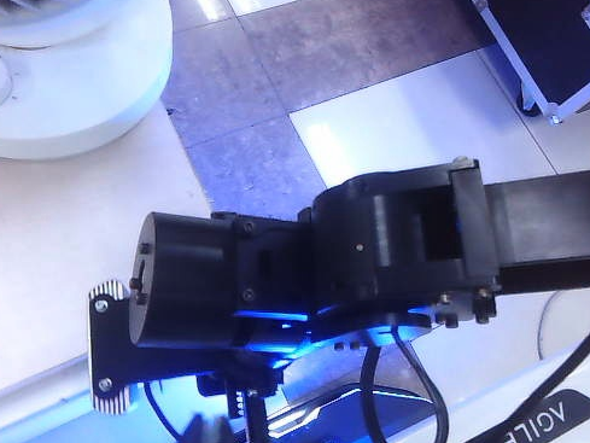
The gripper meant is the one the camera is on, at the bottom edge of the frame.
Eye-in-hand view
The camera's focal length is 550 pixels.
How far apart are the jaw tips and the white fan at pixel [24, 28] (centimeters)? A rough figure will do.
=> 25 cm
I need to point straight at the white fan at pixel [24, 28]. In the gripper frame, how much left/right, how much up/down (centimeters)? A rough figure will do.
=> 11 cm to the left, 2 cm up
